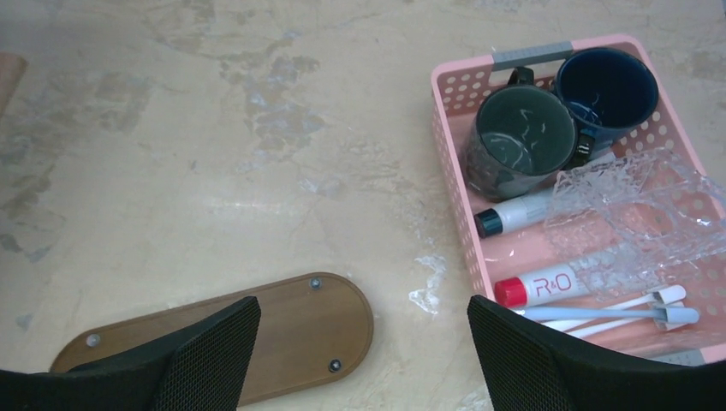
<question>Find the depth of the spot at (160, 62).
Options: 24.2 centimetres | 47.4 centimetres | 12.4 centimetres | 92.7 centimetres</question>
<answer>47.4 centimetres</answer>
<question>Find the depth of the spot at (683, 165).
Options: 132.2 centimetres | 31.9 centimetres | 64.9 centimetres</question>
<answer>31.9 centimetres</answer>
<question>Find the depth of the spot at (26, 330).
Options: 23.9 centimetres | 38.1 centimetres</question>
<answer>38.1 centimetres</answer>
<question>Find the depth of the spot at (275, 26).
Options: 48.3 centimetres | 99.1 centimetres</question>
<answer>48.3 centimetres</answer>
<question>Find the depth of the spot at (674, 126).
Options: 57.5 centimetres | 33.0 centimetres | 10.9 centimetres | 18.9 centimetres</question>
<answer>33.0 centimetres</answer>
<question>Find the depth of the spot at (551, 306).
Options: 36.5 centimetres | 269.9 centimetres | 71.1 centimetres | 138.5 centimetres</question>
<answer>36.5 centimetres</answer>
